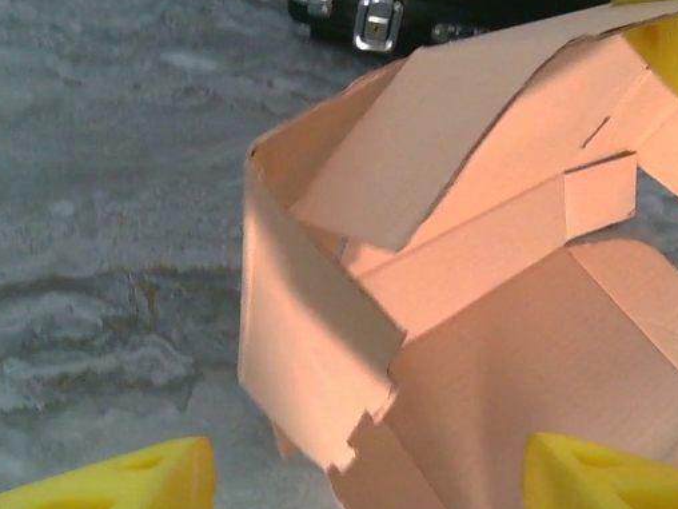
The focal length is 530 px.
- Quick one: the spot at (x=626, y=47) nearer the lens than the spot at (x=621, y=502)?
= no
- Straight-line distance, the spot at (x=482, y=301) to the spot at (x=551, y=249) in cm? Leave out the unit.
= 5.1
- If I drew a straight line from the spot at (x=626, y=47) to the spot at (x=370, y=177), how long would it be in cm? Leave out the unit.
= 13.4
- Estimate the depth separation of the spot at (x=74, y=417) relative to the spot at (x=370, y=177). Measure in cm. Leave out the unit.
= 12.0
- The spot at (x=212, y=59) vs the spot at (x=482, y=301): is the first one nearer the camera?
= no
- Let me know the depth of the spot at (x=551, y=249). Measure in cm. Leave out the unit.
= 26.2
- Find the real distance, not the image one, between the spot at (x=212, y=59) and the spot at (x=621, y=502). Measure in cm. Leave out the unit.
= 30.7
